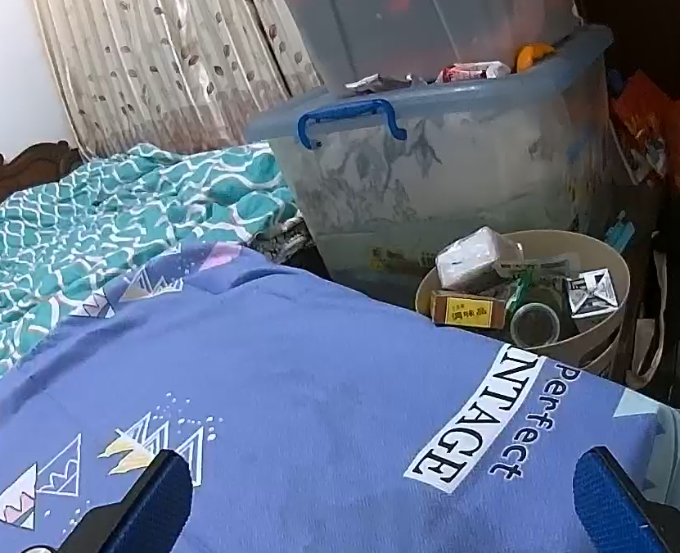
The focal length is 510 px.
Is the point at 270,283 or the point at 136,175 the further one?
the point at 136,175

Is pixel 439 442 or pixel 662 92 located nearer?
pixel 439 442

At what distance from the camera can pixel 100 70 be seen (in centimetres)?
197.9

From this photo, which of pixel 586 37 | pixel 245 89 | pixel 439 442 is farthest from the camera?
pixel 245 89

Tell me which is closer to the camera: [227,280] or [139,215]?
[227,280]

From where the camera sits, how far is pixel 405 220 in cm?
66.9

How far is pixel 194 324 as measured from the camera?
1.920 ft

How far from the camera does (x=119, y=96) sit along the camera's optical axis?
6.522ft

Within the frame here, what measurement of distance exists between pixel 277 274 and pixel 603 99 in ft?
2.19

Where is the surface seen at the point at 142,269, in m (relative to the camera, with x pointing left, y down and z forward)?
(0.302, -0.015, 0.732)

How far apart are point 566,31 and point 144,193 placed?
4.190 ft

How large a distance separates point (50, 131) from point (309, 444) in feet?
8.54

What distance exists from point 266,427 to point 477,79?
1.341ft

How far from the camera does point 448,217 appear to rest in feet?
2.06

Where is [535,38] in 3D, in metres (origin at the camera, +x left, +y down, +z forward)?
(-0.260, -0.335, 0.605)

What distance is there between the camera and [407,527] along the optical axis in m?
0.25

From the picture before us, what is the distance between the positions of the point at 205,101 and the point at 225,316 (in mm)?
1414

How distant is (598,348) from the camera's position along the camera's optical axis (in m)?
0.39

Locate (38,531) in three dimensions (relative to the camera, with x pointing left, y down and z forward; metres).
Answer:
(0.271, 0.211, 0.341)

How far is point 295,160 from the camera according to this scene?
732mm

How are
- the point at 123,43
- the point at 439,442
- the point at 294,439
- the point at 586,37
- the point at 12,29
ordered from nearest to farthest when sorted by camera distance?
the point at 439,442 → the point at 294,439 → the point at 586,37 → the point at 123,43 → the point at 12,29

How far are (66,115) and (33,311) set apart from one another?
182.1 cm

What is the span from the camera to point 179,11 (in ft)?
5.07
